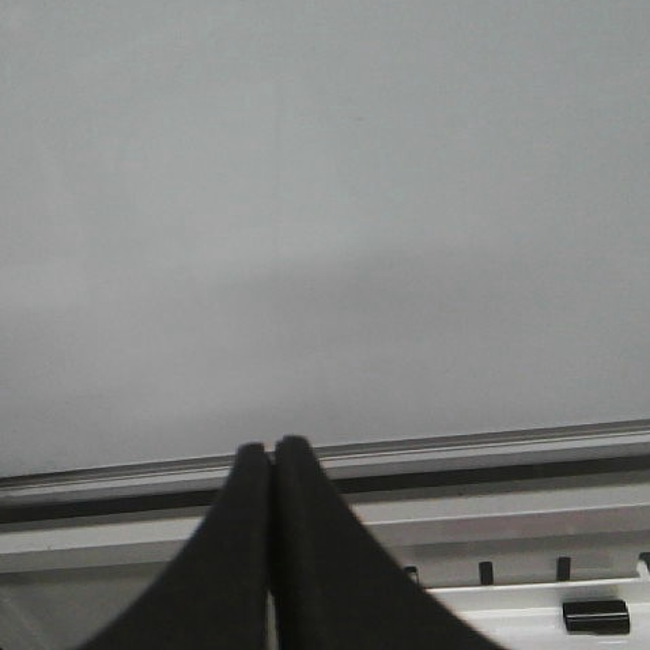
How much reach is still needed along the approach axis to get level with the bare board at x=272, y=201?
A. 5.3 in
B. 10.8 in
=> A.
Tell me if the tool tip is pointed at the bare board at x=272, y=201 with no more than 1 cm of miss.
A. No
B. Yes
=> A.
